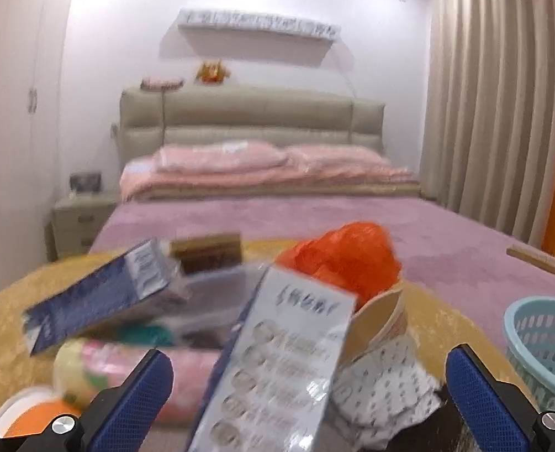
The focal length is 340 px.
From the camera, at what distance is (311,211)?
1.495 metres

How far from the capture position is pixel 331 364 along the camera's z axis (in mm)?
159

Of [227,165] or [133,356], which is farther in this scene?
[227,165]

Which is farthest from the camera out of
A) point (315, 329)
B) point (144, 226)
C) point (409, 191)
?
point (409, 191)

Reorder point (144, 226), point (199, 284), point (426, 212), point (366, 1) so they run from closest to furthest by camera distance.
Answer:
1. point (199, 284)
2. point (144, 226)
3. point (426, 212)
4. point (366, 1)

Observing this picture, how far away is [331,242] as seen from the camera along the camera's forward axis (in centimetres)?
22.2

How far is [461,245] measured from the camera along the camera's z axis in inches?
45.21

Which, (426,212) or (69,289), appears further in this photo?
(426,212)

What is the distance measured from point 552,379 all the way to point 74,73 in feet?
9.023

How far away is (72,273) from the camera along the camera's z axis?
0.373m

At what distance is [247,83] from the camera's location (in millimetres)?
2315

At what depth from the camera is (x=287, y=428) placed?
134mm

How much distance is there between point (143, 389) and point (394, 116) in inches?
115.90

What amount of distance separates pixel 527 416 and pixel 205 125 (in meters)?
2.271

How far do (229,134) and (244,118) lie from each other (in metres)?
0.158

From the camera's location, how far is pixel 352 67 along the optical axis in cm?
248.3

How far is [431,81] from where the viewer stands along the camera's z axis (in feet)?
8.308

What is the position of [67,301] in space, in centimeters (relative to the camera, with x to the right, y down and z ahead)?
(-15.5, 5.1, 21.0)

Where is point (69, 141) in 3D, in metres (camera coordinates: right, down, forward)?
(-1.512, -0.636, 2.077)

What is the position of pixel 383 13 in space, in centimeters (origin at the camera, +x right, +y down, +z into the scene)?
(84.1, -183.3, 238.8)

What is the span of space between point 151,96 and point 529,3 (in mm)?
2576

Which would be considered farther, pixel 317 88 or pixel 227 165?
pixel 317 88

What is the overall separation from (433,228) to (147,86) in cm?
189.5
